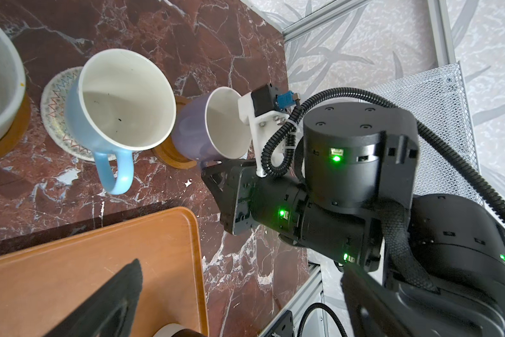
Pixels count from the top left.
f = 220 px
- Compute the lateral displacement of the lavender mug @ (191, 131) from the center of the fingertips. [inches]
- 2 inches to the left
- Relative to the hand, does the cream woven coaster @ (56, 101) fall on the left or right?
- left
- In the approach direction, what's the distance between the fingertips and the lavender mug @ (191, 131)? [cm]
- approx. 19 centimetres
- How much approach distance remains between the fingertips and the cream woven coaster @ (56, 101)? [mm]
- approx. 170 millimetres
